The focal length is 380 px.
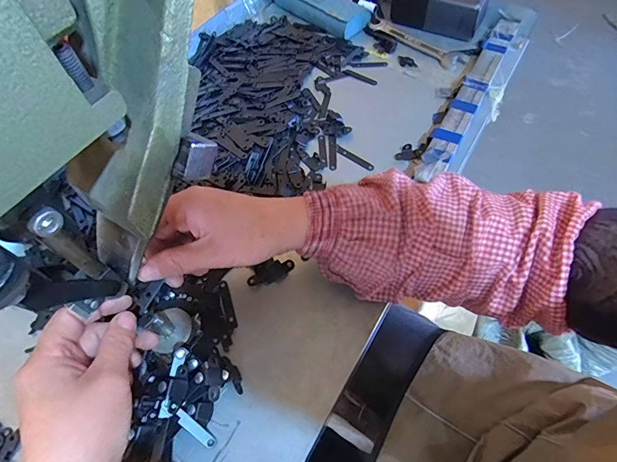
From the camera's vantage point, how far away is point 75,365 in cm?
25.1

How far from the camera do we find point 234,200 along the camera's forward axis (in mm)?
287

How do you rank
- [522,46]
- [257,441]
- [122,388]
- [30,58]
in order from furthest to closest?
[522,46] → [257,441] → [122,388] → [30,58]

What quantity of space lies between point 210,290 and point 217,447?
134 millimetres

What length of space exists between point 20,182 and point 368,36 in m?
0.54

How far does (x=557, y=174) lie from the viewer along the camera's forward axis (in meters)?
1.58

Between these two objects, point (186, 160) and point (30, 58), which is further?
point (186, 160)

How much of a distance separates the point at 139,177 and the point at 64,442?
155 millimetres

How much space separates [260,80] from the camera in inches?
20.23

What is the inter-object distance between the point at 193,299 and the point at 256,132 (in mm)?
211

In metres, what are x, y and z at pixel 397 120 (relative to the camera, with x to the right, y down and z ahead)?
(0.111, -0.137, 0.472)

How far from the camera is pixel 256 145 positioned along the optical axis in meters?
0.44

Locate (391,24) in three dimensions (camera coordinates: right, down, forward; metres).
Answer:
(0.127, -0.313, 0.576)

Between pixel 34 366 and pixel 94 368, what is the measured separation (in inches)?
1.26

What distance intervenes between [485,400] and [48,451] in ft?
1.48

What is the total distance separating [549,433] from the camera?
1.366ft

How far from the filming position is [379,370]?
530 millimetres

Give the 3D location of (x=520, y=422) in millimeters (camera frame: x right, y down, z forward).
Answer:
(247, 223, 437)

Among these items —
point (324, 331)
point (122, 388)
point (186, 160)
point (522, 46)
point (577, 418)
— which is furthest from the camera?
point (522, 46)

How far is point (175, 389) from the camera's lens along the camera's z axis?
0.30 meters

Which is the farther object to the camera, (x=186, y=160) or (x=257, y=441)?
(x=257, y=441)

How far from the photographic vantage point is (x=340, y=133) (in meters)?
0.46

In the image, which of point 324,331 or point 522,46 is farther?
point 522,46
